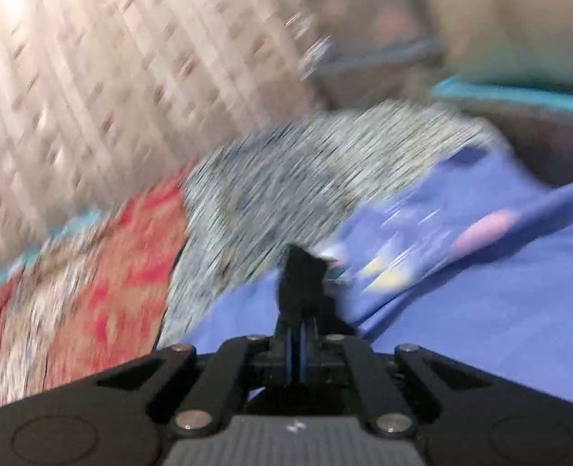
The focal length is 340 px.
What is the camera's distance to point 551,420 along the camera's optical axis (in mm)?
43

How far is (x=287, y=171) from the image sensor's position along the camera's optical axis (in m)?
0.59

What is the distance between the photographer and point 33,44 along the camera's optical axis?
75.7 cm

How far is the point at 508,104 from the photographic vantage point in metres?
0.37

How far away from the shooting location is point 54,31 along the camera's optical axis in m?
0.77

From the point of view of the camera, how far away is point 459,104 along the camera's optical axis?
0.48m

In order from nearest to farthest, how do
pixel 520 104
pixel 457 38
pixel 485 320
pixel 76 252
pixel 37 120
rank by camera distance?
pixel 485 320, pixel 520 104, pixel 457 38, pixel 76 252, pixel 37 120

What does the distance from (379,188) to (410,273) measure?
0.15 metres

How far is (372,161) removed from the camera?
509 mm

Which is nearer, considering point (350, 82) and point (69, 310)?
point (69, 310)

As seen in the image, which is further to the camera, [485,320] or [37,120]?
[37,120]

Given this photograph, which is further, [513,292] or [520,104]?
[520,104]

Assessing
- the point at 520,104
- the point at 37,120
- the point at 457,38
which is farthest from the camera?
the point at 37,120

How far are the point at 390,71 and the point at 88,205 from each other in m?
1.01

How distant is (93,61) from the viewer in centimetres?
86.2

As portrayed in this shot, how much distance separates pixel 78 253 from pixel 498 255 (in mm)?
809

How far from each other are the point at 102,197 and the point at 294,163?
2.555ft

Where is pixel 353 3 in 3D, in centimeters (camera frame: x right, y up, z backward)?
(17.1, 60.2, -73.0)

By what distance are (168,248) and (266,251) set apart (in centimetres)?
19.9

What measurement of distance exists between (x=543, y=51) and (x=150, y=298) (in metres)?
0.64

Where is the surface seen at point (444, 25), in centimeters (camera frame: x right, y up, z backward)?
(26.1, 34.8, -44.4)

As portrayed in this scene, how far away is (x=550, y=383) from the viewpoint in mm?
189

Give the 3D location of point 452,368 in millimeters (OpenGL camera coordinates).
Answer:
(40, -33, -71)
